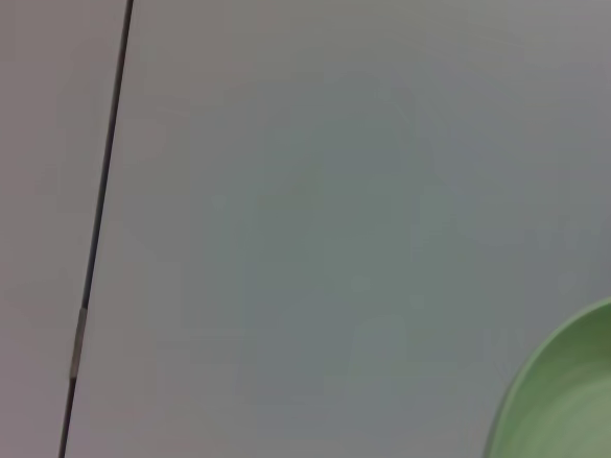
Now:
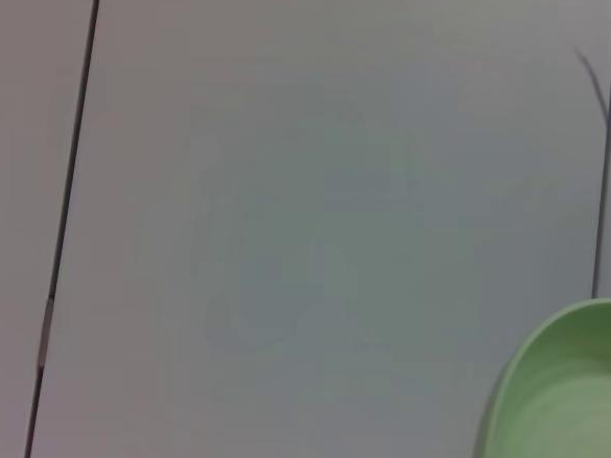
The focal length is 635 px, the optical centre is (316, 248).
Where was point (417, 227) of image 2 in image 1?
[461, 232]
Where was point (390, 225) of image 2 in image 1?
[432, 230]
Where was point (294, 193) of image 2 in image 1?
[332, 197]
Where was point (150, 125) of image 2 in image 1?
[185, 128]
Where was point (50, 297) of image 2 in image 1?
[83, 305]
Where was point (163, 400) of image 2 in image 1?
[197, 411]
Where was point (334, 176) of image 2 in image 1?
[374, 179]
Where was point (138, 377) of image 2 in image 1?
[172, 387]
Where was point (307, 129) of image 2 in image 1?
[346, 131]
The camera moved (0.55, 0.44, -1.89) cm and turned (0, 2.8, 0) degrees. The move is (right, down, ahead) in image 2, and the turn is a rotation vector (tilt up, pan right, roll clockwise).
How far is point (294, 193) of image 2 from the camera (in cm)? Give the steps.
In image 1: (332, 197)
Lens distortion: small
Corrected for the turn = (332, 197) rotated by (0, -2.8, 0) degrees = (301, 197)
Shift in x = 301 − 294 = 7 px, too small to triangulate
Depth ≈ 47.5 cm
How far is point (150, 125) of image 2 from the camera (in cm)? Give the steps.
In image 1: (185, 128)
Lens distortion: small
Corrected for the turn = (185, 128) rotated by (0, -2.8, 0) degrees = (152, 127)
Shift in x = 152 − 150 = 2 px, too small to triangulate
Depth ≈ 45.5 cm
